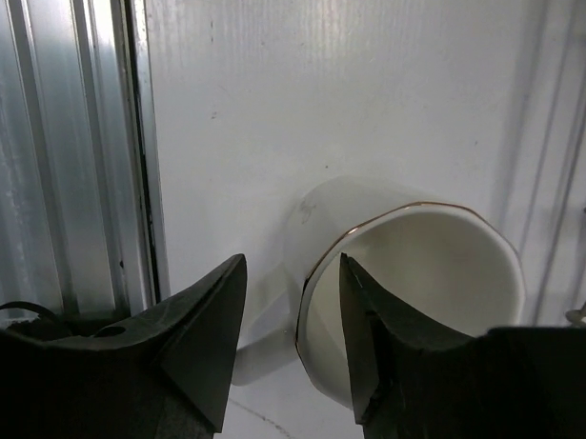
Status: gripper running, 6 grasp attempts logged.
Q1. Where along the depth axis is the aluminium rail at <69, 133>, counting from the camera?
A1. About 0.203 m.

Q2. Work out how far point <111, 9> is from the aluminium rail at <69, 133>.
A2. Around 0.068 m.

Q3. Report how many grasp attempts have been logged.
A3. There have been 6 grasp attempts logged.

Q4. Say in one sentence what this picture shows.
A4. A gripper's two black fingers are positioned around the rim of a white mug lying on its side on a pale surface edged by metal rails.

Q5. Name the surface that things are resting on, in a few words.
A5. A flat, whitish tabletop or board

Q6. In terms of depth, which comes first from the camera: point <447, 336> or point <160, 154>?
A6. The nearer one is point <447, 336>.

Q7. Distance of point <129, 263> from the lens?
A7. It's roughly 0.226 m from the lens.

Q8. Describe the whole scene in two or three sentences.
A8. A white mug with a brownish rim lies on its side on a pale, flat surface, with its open mouth facing right and towards the camera. Two dark gripper fingers reach in from the bottom edge, one on either side of the mug's rim. Grooved metal rails run along the left side, with a dark cable at the lower left, and more rail-like strips are visible at the right.

